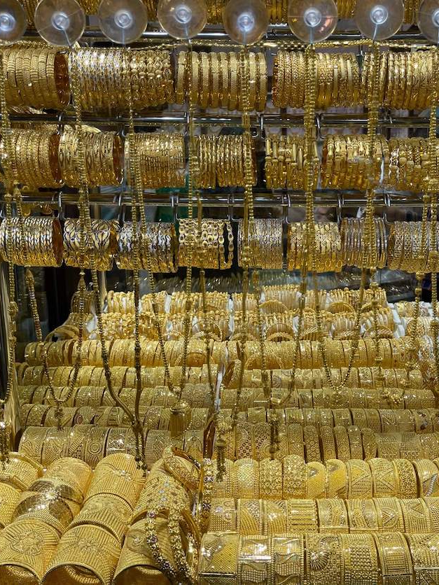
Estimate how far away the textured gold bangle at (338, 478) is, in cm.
55.7
